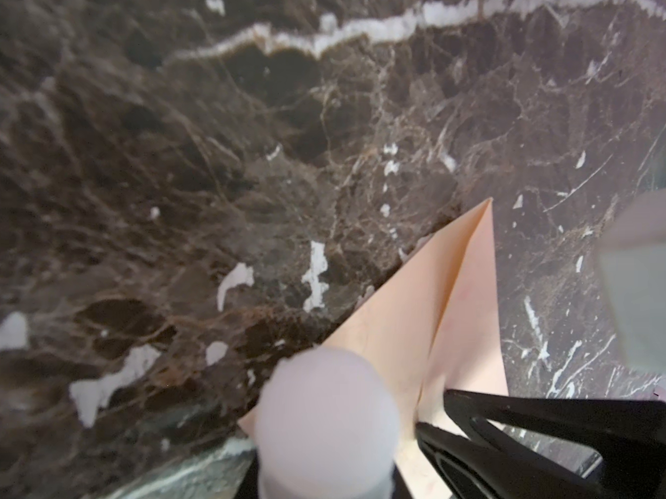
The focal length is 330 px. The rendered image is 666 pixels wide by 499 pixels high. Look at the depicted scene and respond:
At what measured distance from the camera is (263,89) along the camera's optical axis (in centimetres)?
7.6

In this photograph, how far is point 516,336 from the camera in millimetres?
189

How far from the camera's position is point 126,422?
0.077m

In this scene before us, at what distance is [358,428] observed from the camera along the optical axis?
5.5cm

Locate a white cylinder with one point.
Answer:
[326,433]

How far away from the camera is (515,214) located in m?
0.152

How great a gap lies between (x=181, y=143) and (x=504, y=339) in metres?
0.178

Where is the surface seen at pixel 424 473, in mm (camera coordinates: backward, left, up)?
(-168, -47, -108)

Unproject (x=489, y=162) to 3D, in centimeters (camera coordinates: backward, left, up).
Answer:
(-13.0, -5.9, 3.1)

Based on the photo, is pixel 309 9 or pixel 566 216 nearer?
pixel 309 9

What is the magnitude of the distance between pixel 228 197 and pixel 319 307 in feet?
0.139

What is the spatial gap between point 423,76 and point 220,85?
0.060 metres

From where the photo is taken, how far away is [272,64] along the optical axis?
7.6 cm

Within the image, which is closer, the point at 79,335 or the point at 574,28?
the point at 79,335

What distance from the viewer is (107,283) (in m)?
0.068

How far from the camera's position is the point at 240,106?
74mm

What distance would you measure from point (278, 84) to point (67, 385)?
77 millimetres

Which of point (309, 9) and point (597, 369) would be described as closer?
point (309, 9)
